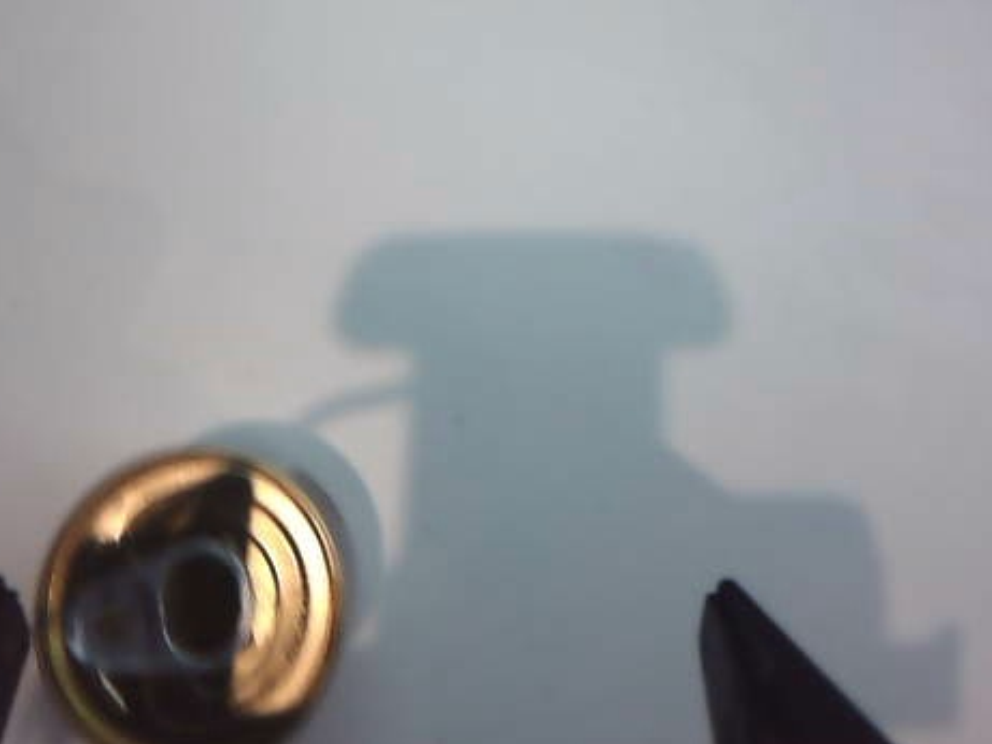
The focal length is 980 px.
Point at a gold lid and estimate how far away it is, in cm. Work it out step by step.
Pixel: (192, 577)
Edges: (37, 602), (341, 602)
Apparent size = 341 - 37 = 304 px
Physical size ≈ 5.6 cm
Depth = focal length * physical size / apparent size = 980 * 5.6 / 304 = 18.1 cm
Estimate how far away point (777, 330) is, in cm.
23.4
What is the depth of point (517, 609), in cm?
21.8
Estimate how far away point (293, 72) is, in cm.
24.4
